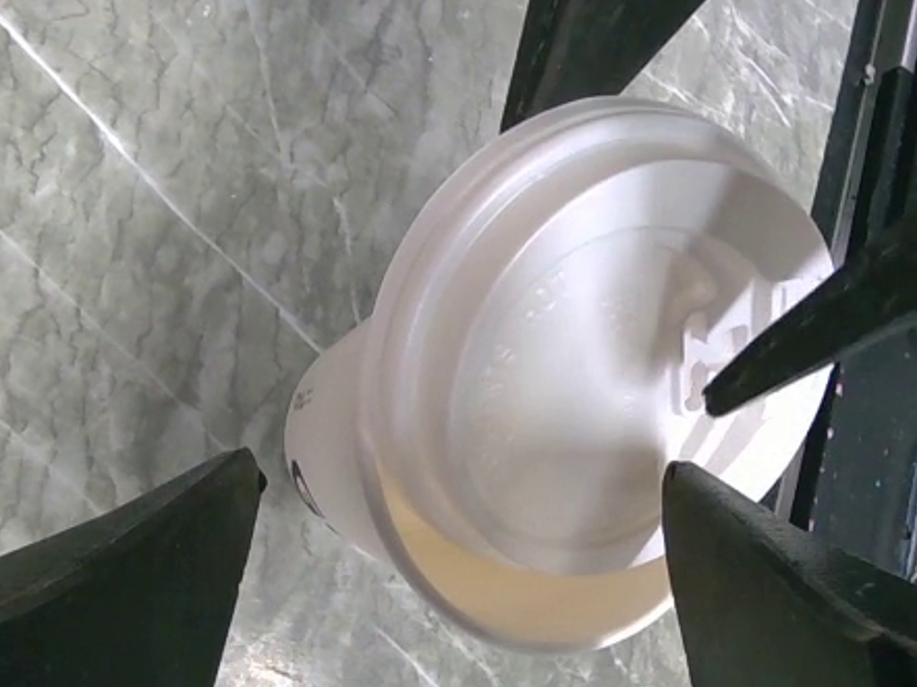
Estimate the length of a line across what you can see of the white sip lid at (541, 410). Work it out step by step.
True span ≈ 8.9 cm
Opposite edges: (403, 569), (758, 163)
Apparent span = √((758 − 403)² + (569 − 163)²) = 539 px
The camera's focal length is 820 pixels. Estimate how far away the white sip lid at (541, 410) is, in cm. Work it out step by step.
Depth = focal length × true span ÷ apparent span = 820 × 8.9 ÷ 539 = 13.5 cm
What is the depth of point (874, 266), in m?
0.090
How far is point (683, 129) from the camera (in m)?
0.123
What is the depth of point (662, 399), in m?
0.141
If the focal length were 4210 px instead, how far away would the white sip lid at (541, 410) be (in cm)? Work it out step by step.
Depth = focal length × true span ÷ apparent span = 4210 × 8.9 ÷ 539 = 69.5 cm
